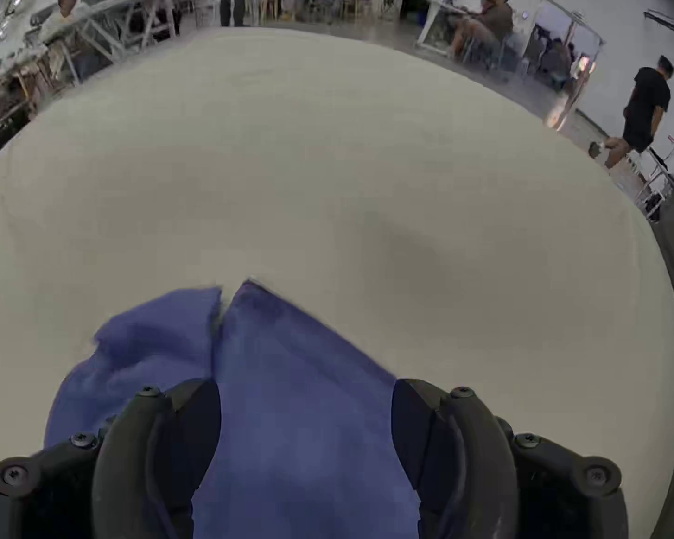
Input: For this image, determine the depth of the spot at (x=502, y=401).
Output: Around 165 mm
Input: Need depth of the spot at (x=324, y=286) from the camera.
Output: Around 192 mm
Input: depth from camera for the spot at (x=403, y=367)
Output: Around 172 mm
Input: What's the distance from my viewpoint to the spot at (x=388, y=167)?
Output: Around 273 mm
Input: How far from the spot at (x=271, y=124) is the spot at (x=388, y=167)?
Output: Around 155 mm
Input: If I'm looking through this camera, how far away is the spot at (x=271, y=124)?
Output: Around 290 mm
